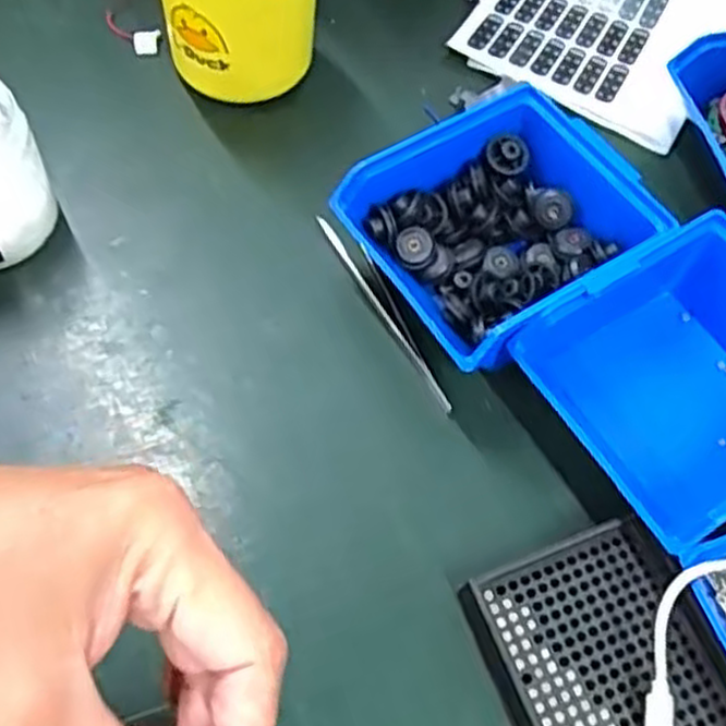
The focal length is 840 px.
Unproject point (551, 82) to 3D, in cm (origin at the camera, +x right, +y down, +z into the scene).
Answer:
(12.3, -18.4, 53.6)

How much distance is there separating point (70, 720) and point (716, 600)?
10.74 inches

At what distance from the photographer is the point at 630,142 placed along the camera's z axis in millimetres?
514

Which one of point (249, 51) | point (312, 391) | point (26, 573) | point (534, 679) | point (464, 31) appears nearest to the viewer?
point (26, 573)

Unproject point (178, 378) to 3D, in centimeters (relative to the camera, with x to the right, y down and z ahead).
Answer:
(-9.4, 0.7, 42.8)

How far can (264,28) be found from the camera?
0.466 meters

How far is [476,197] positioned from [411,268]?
55mm

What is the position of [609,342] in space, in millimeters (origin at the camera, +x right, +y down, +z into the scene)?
(133, -12, 452)

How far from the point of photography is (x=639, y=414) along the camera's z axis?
437mm

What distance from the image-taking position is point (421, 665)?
0.373 metres

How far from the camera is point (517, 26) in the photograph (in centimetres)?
56.2

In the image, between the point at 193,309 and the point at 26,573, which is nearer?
the point at 26,573

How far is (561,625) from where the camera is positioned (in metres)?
0.368

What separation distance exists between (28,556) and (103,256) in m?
0.285

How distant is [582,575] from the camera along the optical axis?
379mm

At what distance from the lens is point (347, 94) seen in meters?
0.546

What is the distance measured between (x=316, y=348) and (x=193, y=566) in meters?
0.231

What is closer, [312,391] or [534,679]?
[534,679]

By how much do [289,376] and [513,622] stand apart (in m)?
0.162

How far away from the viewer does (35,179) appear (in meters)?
0.428

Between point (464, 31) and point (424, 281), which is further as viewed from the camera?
point (464, 31)

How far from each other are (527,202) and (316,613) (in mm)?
247

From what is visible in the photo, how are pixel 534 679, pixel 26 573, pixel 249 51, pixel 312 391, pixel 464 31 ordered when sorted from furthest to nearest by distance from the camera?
pixel 464 31, pixel 249 51, pixel 312 391, pixel 534 679, pixel 26 573
